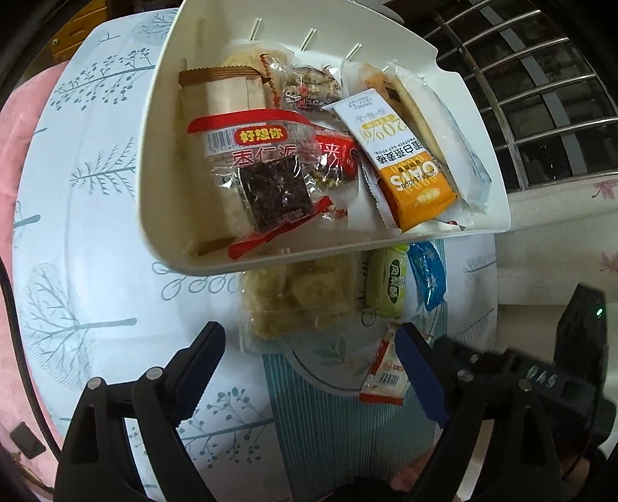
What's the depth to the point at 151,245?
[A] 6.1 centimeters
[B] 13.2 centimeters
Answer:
A
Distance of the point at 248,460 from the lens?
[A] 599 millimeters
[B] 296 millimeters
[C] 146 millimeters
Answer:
C
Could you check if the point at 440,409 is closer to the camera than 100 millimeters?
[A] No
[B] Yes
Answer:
B
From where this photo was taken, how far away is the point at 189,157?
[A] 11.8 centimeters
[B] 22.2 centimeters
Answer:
A
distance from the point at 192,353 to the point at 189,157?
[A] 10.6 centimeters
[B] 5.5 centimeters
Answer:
A
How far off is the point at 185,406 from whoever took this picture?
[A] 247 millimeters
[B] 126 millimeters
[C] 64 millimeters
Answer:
C
